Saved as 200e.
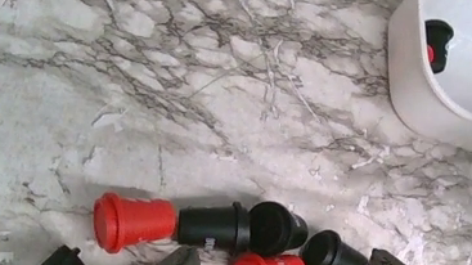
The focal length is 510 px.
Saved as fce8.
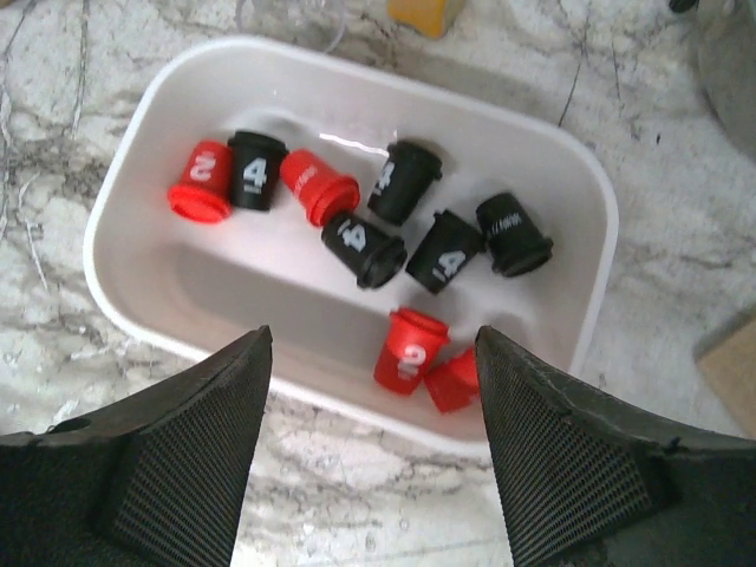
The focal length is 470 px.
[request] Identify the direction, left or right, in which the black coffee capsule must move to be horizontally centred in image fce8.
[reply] left
